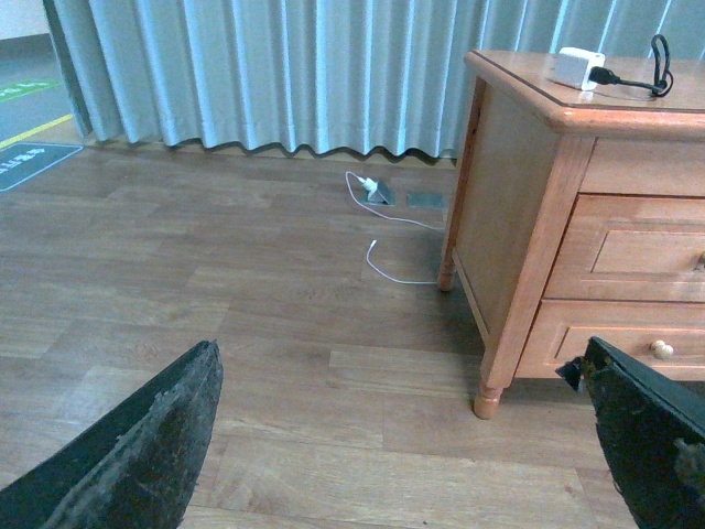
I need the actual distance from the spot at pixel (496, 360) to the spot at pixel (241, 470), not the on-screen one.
Approximately 40.5 centimetres.

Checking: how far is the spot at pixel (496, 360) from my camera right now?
Approximately 64.0 centimetres.

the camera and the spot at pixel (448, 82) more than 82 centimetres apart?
Yes.

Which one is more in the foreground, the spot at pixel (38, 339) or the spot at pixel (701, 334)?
The spot at pixel (701, 334).

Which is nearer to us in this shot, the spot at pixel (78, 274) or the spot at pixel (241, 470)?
The spot at pixel (241, 470).

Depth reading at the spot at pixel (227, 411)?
Approximately 72.9 centimetres.

